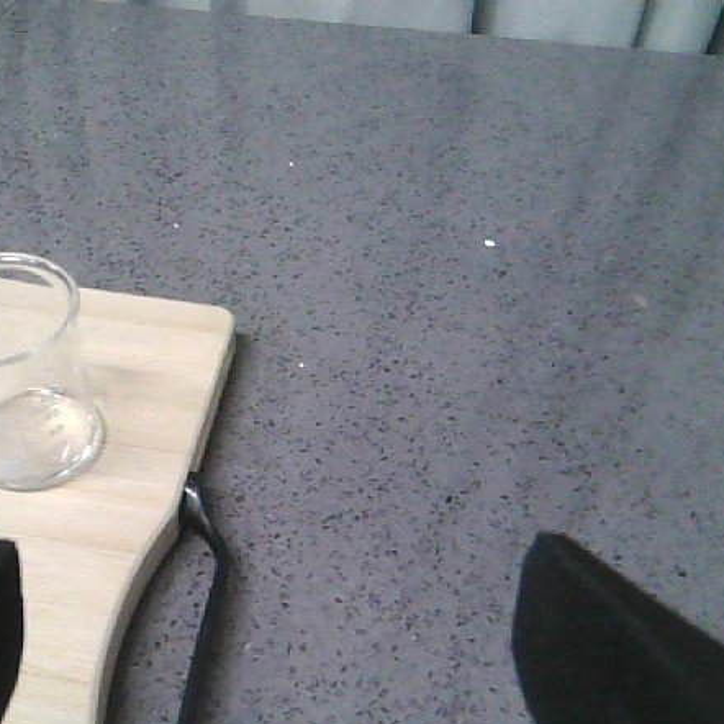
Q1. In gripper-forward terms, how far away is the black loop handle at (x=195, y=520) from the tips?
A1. 5.0 inches or so.

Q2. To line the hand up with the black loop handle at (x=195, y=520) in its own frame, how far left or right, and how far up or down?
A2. Move the gripper 1.1 inches to the left and 2.5 inches down.

